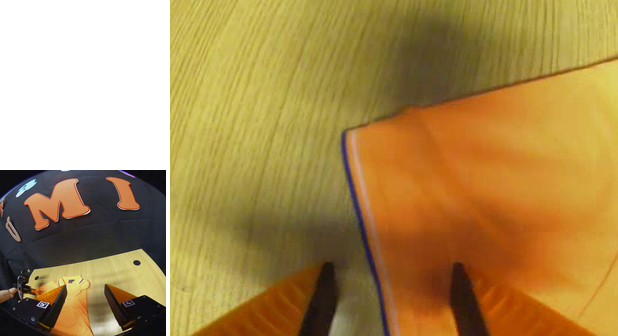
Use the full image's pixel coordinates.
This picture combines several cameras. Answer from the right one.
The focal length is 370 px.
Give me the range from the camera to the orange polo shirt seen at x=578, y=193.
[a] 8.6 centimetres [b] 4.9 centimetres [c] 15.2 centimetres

[c]

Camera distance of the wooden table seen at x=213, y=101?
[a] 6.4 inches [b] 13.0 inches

[a]

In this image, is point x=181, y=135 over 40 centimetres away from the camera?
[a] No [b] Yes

[a]

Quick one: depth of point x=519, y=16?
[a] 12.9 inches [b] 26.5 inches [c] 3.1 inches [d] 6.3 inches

[d]

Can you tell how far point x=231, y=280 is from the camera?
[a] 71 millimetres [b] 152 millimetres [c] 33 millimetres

[b]

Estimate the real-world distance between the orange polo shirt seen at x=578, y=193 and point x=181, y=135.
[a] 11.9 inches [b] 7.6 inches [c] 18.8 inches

[b]

